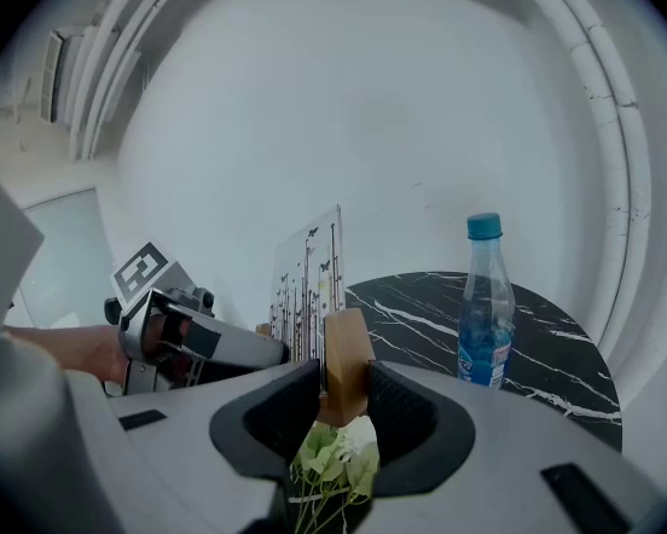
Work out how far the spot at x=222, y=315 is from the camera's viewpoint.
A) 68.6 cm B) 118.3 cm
B) 118.3 cm
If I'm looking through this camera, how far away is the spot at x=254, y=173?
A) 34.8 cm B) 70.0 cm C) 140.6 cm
B) 70.0 cm
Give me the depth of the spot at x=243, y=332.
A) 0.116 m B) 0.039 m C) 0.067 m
A) 0.116 m
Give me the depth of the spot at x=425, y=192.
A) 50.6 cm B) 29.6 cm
A) 50.6 cm
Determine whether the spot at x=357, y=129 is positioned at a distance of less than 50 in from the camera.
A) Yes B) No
A) Yes
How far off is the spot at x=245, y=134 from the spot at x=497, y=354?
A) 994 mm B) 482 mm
A) 994 mm
